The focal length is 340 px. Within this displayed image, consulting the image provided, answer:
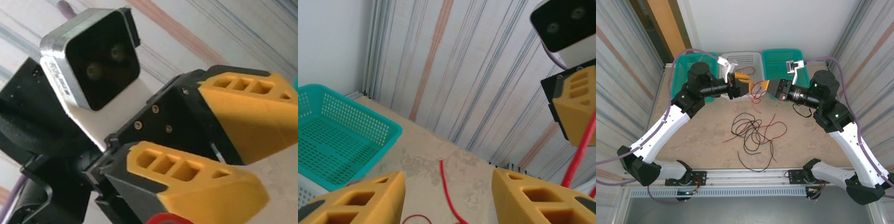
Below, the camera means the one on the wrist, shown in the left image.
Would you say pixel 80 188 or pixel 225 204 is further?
pixel 80 188

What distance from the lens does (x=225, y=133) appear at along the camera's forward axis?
20.2 centimetres

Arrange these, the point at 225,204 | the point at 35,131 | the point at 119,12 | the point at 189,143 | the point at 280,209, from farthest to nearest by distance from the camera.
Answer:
the point at 280,209
the point at 35,131
the point at 189,143
the point at 119,12
the point at 225,204

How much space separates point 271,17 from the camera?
0.88m

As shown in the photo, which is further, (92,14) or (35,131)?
(35,131)

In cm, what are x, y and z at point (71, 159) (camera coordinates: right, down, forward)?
(-6.5, 4.0, 28.1)

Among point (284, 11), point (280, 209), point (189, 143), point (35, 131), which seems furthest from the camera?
point (284, 11)

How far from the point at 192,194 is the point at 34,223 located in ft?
0.66

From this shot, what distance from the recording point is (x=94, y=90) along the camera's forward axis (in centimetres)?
18.1

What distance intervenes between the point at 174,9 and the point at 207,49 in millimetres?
122

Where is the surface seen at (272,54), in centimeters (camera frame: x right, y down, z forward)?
(32.0, -14.7, 88.7)

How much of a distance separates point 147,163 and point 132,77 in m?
0.06

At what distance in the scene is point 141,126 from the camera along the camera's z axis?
0.19 meters

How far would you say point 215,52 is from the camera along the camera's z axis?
2.753ft

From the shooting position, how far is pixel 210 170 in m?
0.14

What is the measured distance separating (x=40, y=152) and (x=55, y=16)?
0.54 meters

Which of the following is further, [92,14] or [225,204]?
[92,14]

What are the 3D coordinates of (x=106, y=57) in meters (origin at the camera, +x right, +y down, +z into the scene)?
(-0.022, -0.029, 0.181)

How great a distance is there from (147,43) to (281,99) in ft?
2.12

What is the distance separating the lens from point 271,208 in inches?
27.06

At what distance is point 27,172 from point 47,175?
0.02 meters

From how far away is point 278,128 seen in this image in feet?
0.56

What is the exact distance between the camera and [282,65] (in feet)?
2.95
